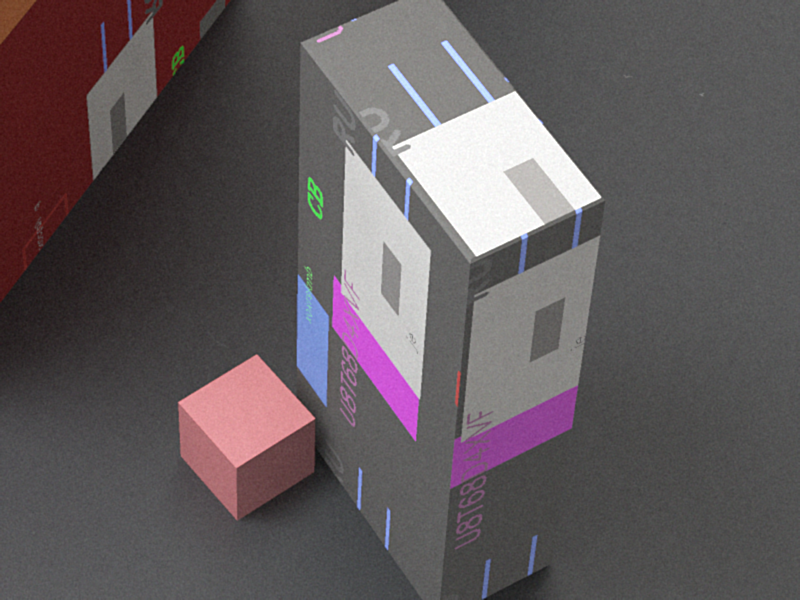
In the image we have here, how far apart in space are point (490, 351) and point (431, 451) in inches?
2.21

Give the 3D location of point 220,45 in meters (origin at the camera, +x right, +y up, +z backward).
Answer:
(-0.062, 0.088, -1.006)

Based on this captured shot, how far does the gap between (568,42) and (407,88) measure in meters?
0.26

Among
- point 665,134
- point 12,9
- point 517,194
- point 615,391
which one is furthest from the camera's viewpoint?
point 665,134

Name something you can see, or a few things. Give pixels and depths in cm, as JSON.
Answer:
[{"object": "box", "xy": [439, 296], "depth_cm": 75.8}]

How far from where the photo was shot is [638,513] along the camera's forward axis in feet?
2.95

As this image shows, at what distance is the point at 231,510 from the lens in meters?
0.89

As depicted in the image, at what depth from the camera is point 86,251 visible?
3.122ft

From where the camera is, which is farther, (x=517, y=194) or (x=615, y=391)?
(x=615, y=391)

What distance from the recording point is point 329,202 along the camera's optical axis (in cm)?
80.3

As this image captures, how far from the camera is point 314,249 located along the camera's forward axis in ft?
2.73

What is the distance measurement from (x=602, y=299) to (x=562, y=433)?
0.13 m

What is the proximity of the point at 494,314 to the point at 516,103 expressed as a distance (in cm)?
5.5

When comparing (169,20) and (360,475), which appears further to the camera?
(169,20)

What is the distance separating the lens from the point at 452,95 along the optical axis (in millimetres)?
761

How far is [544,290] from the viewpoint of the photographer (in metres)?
0.76

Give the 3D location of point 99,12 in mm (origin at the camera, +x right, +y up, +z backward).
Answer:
(-94, 90, -915)

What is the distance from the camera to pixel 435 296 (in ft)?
2.50
